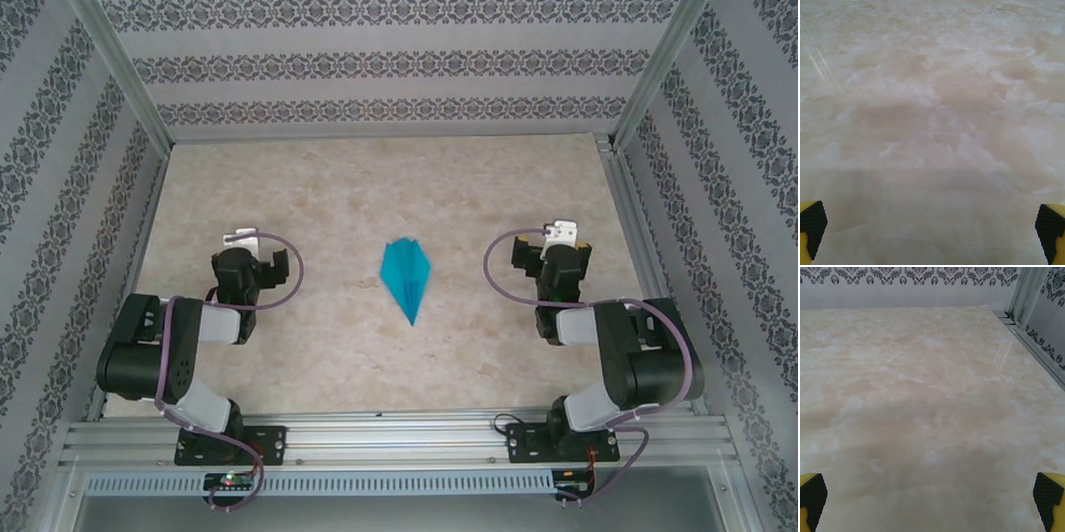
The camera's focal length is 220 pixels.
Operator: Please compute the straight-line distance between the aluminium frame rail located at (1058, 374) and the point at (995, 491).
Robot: 238 mm.
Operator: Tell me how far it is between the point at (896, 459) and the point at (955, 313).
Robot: 322 mm.
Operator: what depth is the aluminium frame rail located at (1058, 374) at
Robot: 333 mm.
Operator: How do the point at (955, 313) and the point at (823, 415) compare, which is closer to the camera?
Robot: The point at (823, 415).
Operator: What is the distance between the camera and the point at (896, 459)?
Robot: 193 mm.
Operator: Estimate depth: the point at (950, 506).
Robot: 169 mm.
